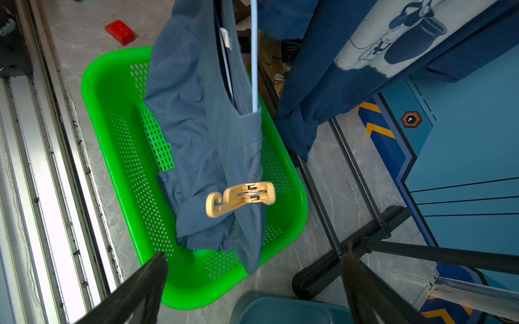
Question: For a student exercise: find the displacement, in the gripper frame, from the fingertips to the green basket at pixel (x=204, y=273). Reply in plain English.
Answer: 7.8 cm to the left, 18.7 cm down and 11.3 cm forward, relative to the hand.

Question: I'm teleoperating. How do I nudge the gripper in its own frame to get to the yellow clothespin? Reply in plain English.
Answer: 0.8 cm to the left, 0.6 cm up and 4.6 cm forward, relative to the hand.

